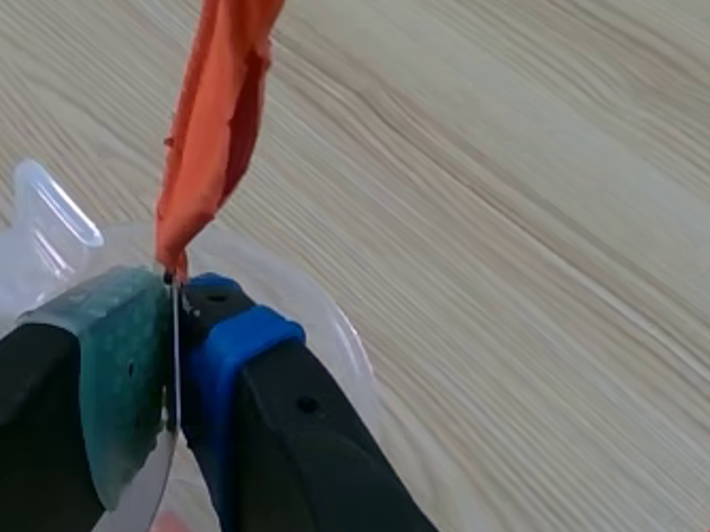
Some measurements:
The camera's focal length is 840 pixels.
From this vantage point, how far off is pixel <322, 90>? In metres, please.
Approx. 0.350 m.
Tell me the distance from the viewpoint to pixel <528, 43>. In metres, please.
Approx. 0.385 m.
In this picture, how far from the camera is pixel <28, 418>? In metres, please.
Approx. 0.084 m.
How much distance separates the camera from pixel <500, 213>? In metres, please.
Approx. 0.320 m.
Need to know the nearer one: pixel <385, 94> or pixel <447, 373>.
Pixel <447, 373>.
